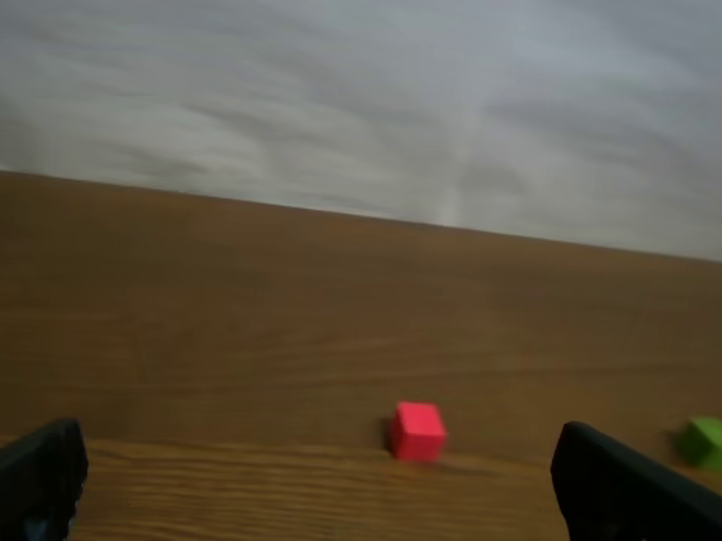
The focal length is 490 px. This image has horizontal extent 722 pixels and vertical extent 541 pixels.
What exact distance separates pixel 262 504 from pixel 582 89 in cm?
59.8

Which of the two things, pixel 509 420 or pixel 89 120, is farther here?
pixel 89 120

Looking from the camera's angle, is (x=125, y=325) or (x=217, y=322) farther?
(x=217, y=322)

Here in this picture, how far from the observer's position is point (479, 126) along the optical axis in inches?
24.72

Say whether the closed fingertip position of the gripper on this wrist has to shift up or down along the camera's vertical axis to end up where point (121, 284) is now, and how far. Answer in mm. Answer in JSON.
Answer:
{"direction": "up", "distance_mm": 23}

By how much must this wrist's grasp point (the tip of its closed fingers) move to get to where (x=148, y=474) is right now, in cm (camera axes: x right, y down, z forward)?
(-11.2, 8.0, 17.0)

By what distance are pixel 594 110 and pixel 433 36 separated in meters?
0.23

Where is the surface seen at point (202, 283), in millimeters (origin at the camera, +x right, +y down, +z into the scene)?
(-149, 12, 443)

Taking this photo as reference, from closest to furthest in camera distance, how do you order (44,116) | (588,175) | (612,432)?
(612,432) → (44,116) → (588,175)

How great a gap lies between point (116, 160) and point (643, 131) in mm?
674

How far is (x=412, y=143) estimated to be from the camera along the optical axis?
625mm

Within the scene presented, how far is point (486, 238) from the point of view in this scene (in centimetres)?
69.0

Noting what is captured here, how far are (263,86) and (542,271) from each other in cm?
40.8

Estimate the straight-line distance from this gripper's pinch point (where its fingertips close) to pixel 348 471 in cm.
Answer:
22.4

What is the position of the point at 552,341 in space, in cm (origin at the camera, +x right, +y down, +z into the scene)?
(18.3, 6.9, 48.8)

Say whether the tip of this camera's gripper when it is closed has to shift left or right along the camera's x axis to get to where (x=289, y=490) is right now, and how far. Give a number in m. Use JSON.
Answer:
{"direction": "left", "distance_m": 0.033}

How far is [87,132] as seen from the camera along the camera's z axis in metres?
0.56

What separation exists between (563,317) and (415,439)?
29.3 centimetres

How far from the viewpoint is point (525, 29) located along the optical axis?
1.892 feet

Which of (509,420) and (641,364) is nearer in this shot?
(509,420)

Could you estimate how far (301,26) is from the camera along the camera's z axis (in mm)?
536

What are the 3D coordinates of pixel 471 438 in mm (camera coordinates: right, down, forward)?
(77, 119, 352)

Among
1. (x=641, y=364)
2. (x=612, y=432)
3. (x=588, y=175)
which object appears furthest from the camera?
(x=588, y=175)

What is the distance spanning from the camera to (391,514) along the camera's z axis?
0.928 feet

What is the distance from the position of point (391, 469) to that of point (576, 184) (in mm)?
527

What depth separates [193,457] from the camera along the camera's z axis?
0.28 metres

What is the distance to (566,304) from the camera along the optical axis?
566mm
